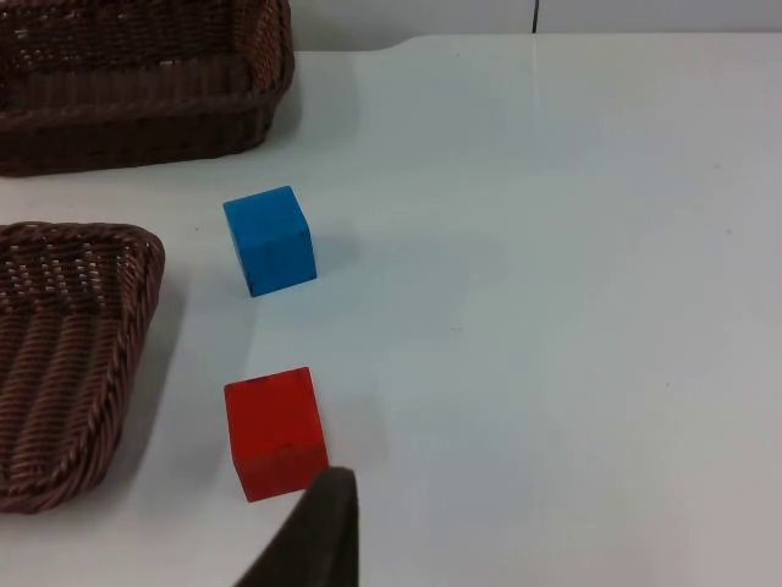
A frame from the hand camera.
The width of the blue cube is 49 mm.
